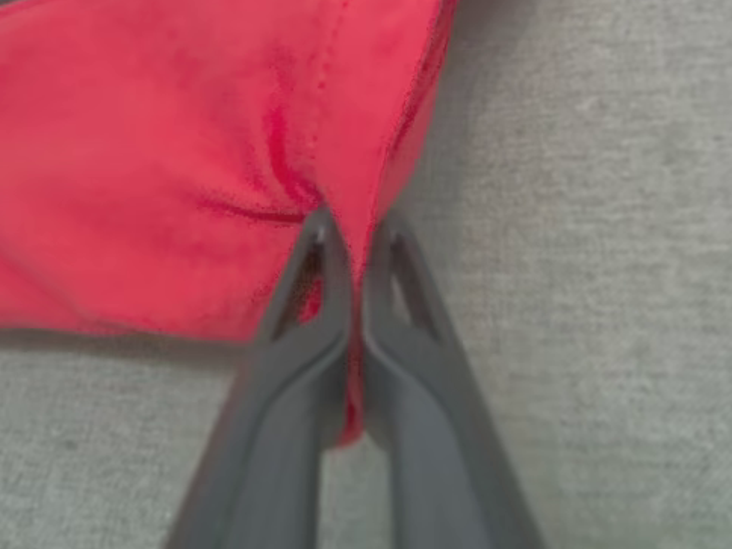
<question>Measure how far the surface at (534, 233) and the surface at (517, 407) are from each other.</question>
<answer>3.0 centimeters.</answer>
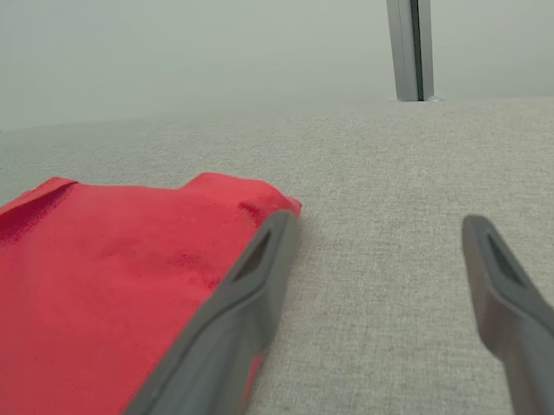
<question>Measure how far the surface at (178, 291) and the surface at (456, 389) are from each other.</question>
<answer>12.8 centimeters.</answer>
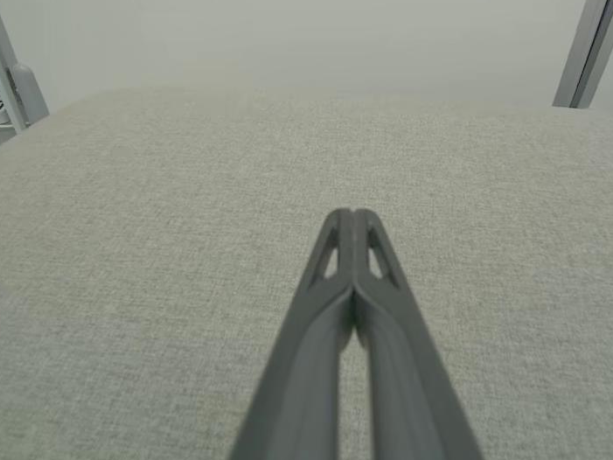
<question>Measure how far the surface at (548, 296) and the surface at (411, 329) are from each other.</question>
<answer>16.7 centimeters.</answer>
